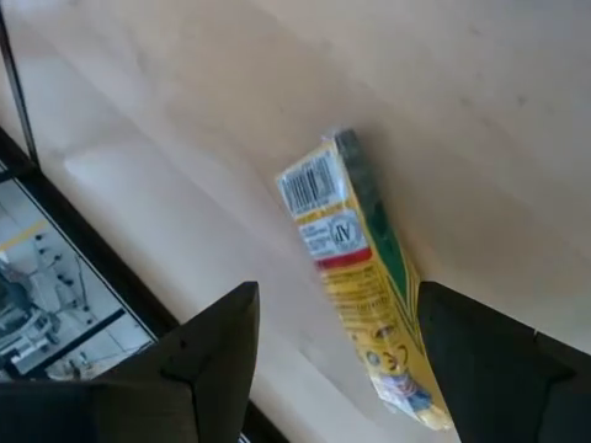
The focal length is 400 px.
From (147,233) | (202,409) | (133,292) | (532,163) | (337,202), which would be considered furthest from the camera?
(133,292)

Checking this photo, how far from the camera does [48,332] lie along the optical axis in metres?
3.76

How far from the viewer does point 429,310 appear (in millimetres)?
98

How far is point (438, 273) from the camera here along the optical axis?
0.12 meters

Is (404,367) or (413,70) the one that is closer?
(413,70)

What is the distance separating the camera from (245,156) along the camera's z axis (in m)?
0.16

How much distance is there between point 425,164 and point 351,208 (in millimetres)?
24

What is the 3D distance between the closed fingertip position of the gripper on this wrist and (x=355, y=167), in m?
0.04

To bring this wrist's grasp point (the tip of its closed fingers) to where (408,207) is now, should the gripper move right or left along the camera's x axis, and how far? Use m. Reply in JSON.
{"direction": "right", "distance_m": 0.023}

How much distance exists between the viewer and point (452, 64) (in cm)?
9.2

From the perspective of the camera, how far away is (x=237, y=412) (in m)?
0.08

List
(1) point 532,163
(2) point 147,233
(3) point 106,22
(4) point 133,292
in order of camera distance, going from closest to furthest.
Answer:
(1) point 532,163 → (3) point 106,22 → (2) point 147,233 → (4) point 133,292

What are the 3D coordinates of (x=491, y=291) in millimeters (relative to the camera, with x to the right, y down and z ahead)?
(57, 20, 115)

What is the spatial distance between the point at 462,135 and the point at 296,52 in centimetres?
5.5

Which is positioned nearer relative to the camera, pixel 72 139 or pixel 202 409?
pixel 202 409

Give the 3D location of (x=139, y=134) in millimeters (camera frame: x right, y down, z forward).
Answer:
(-80, -45, 207)

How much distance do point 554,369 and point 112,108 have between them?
221 mm

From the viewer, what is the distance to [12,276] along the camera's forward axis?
385.3 cm

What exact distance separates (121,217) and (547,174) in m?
0.26

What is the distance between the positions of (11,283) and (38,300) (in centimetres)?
30.2

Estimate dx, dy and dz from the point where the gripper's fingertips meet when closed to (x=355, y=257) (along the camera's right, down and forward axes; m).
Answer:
(0.007, -0.009, 0.012)

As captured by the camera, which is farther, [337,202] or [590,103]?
[337,202]

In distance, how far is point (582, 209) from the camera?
0.292ft

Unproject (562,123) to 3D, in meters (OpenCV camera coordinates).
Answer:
(0.057, -0.021, 0.084)

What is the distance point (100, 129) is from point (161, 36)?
101 millimetres

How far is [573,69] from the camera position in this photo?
0.256 feet

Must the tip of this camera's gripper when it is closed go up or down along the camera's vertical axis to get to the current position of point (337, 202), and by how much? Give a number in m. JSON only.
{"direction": "up", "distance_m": 0.026}
